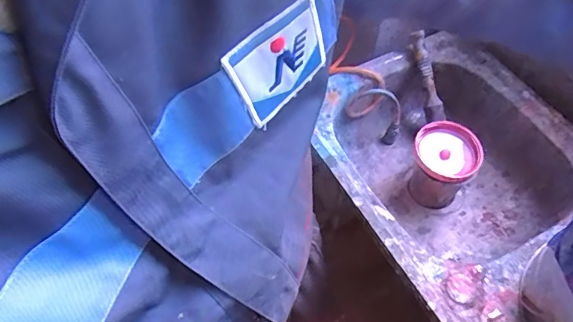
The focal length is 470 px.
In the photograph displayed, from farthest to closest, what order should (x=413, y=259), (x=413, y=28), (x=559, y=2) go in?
(x=413, y=28) > (x=413, y=259) > (x=559, y=2)

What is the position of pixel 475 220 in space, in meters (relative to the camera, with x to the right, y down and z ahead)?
(0.319, 0.101, 0.801)

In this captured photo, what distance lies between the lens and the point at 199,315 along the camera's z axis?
0.943 ft

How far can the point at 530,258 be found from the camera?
2.118 feet

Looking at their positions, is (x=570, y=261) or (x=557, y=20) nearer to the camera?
(x=557, y=20)

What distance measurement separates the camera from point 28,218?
0.21 metres

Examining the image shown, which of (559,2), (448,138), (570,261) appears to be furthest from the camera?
(448,138)

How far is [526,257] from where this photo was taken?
0.65m

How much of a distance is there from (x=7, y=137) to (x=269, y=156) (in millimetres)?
157

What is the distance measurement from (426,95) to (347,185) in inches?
10.91

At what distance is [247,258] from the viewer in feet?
0.99

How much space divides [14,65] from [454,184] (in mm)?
669

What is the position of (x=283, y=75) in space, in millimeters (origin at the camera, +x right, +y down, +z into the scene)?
(-2, -51, 281)

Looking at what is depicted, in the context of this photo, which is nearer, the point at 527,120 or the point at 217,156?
the point at 217,156

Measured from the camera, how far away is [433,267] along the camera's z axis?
2.067 feet

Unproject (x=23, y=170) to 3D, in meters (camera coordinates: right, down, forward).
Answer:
(-0.110, 0.004, 0.199)

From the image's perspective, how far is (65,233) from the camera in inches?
8.90

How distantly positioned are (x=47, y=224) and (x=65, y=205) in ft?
0.04

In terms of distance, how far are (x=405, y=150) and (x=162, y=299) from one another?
2.229 ft

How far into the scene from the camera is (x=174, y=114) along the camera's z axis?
257mm

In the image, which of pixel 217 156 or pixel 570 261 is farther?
pixel 570 261

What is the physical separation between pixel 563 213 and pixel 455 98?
0.29 m

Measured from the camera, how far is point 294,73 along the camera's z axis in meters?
0.28
